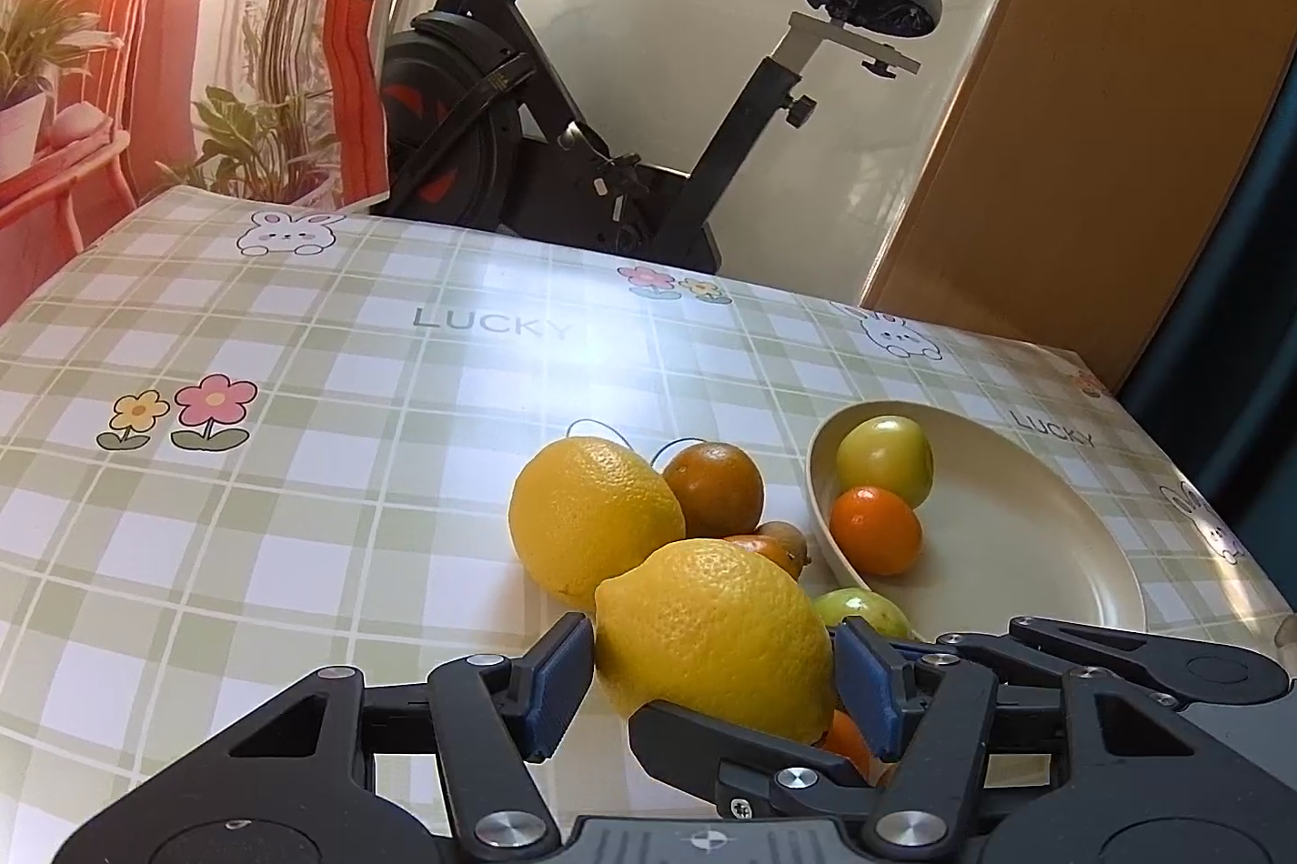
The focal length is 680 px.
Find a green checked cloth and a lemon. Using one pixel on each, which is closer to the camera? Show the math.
Green checked cloth: pixel (266, 426), depth ~ 24.6 cm
Lemon: pixel (589, 512), depth ~ 20.8 cm
Comparison: 20.8 < 24.6
Closer to the camera: lemon
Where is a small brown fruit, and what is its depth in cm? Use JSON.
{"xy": [716, 483], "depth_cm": 25.4}
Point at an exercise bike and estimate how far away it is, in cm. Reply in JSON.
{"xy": [458, 77], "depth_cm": 95.7}
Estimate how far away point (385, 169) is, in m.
1.02
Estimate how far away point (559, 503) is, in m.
0.21
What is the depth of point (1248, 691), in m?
0.12
